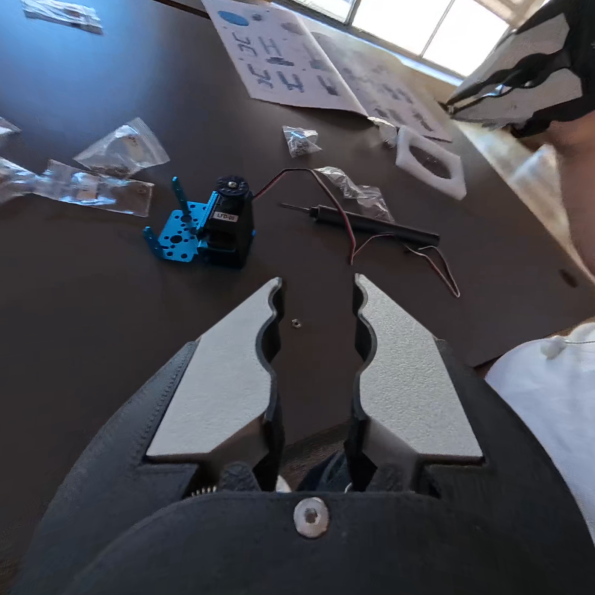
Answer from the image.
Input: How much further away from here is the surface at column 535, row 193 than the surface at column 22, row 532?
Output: 354.0 cm
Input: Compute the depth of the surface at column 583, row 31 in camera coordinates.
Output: 22.5 cm
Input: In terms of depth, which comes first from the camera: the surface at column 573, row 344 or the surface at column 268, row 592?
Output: the surface at column 268, row 592
